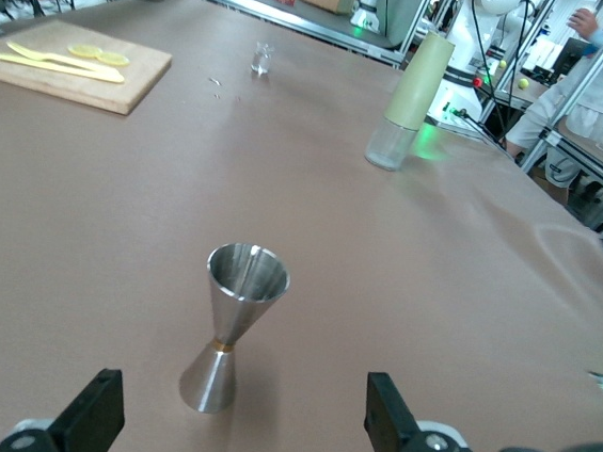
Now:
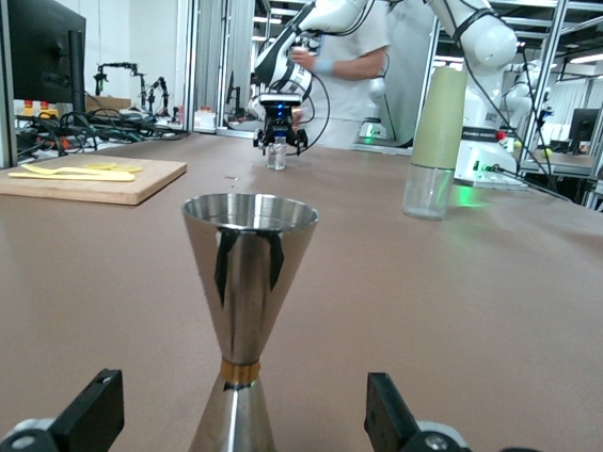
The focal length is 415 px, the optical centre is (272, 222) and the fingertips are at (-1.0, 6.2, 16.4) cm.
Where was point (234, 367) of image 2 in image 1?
[221, 344]
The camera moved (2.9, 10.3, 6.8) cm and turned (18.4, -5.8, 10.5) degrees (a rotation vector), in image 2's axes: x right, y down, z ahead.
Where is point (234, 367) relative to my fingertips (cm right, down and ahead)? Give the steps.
Match in image 1: (221, 344)
Lens distortion: small
Corrected for the turn = (221, 344) rotated by (-18.4, 5.8, -10.5) degrees = (299, 513)
Shift in y = 513 - 367 = 146 px
Pixels from centre = 513 - 222 = 291 px
Depth = (focal length · move down - pixels from centre · move ahead) / shift = (415 · 10.3 - 291 · 6.8) / 146 = (4274.5 - 1978.8) / 146 = 2295.7 / 146 = 15.7 cm
Right of the camera = (x - centre x) · depth / focal length = (234 - 272) · 15.7 / 415 = -1.4 cm
Down from the camera = (y - centre y) · depth / focal length = (367 - 222) · 15.7 / 415 = 5.5 cm
From the fingertips = (right, down, depth) - fingertips = (-1.4, 5.5, 15.7) - (-1.0, 6.2, 16.4) = (-0.4, -0.7, -0.7) cm
Is that point where the fingertips would close? yes
